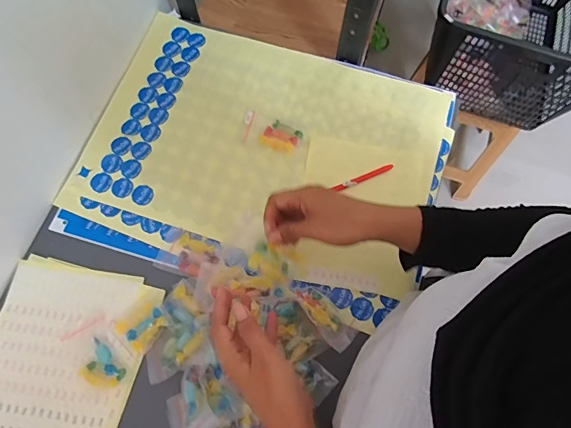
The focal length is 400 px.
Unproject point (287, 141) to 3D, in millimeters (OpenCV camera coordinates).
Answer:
(4, -101, 556)

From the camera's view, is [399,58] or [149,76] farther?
[399,58]

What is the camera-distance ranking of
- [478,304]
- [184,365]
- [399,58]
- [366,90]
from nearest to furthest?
1. [478,304]
2. [184,365]
3. [366,90]
4. [399,58]

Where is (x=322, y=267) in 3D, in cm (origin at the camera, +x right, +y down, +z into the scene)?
(4.8, 6.9, 51.2)

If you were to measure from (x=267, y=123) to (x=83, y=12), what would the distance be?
27.7 cm

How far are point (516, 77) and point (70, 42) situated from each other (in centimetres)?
82.9

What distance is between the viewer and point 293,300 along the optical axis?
1.620 feet

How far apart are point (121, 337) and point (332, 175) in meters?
0.336

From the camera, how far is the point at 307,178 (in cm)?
54.8

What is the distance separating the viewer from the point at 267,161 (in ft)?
1.809

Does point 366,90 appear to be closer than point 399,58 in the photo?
Yes

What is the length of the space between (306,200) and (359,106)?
0.229 meters

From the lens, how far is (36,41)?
506mm

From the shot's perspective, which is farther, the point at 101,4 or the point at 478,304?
the point at 101,4

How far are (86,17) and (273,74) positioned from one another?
0.258 meters

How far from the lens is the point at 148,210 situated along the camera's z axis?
53.1cm

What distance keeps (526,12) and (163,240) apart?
3.657ft

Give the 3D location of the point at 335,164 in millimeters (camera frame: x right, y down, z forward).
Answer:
(69, -69, 550)

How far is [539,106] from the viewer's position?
0.890 m

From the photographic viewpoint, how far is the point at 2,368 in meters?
0.469

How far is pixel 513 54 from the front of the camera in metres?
0.773

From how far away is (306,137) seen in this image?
559mm

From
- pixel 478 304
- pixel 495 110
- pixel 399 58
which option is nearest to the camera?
pixel 478 304
